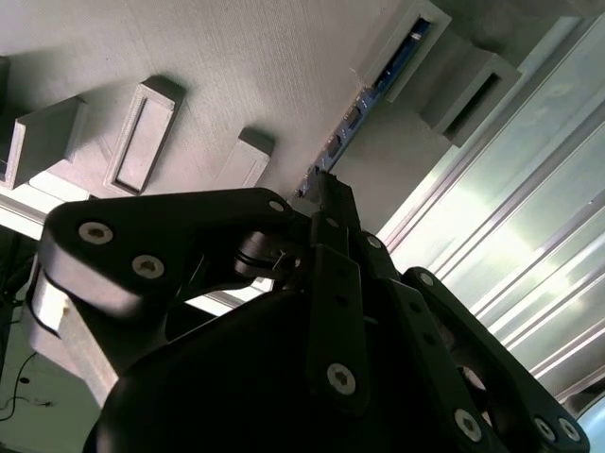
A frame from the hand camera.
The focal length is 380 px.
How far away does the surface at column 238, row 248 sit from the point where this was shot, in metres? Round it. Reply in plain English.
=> In camera coordinates, the surface at column 238, row 248 has a depth of 0.11 m.
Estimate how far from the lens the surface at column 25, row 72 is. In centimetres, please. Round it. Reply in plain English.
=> The surface at column 25, row 72 sits 17 cm from the camera.
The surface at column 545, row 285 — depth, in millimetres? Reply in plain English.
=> The distance from the camera to the surface at column 545, row 285 is 230 mm.
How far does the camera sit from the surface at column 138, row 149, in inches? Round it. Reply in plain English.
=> From the viewpoint of this photo, the surface at column 138, row 149 is 7 in away.
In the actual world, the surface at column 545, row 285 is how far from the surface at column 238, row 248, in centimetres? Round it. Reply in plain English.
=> Taking depth into account, the surface at column 545, row 285 and the surface at column 238, row 248 are 21 cm apart.
